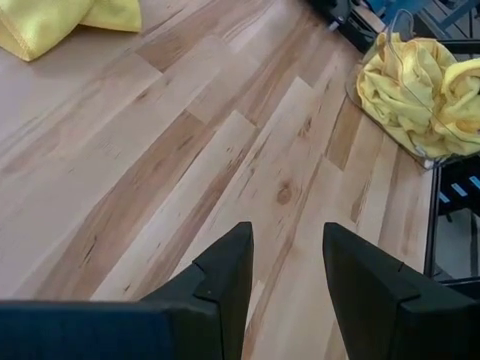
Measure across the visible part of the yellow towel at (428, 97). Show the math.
Physical size ≈ 18.5 cm
Endpoints: (417, 154), (440, 44)
Size in pixels = √((440 - 417)² + (154 - 44)²) = 112 px
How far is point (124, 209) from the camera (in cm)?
29.0
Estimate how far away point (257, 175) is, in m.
0.39
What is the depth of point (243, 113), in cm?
41.2
